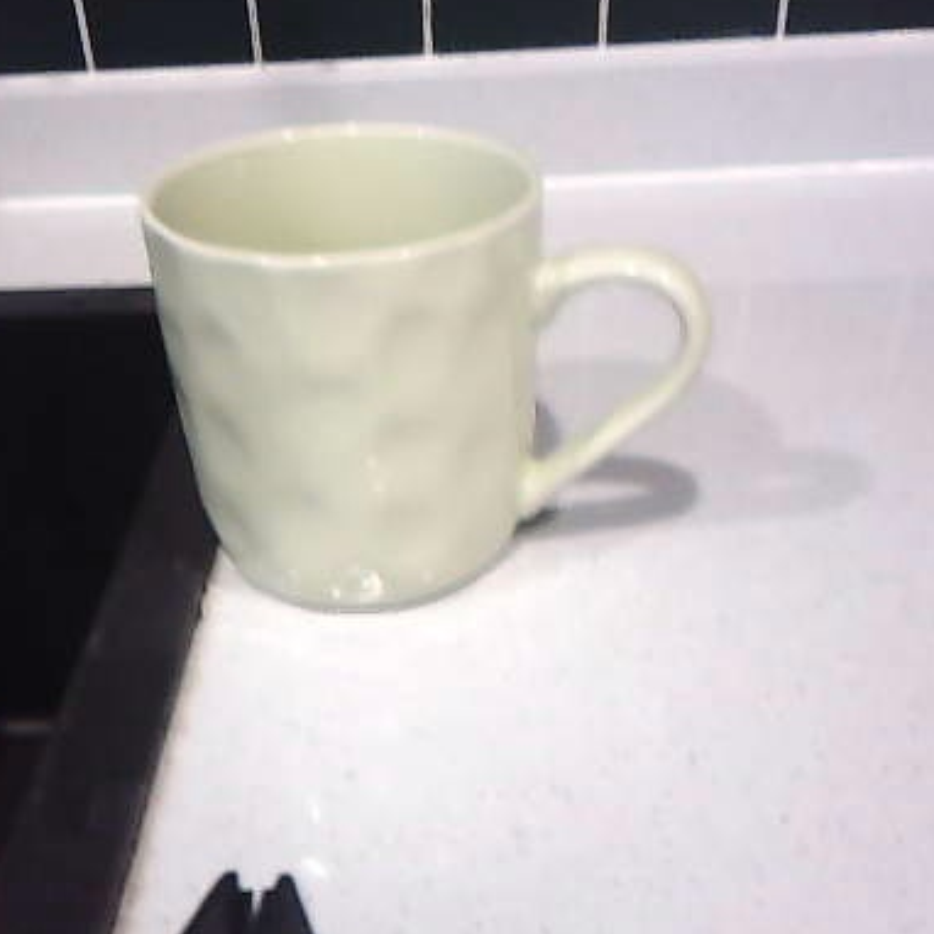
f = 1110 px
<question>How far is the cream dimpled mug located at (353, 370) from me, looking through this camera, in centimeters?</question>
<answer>22.6 centimeters.</answer>
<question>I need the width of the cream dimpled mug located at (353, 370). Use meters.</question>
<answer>0.120 meters.</answer>
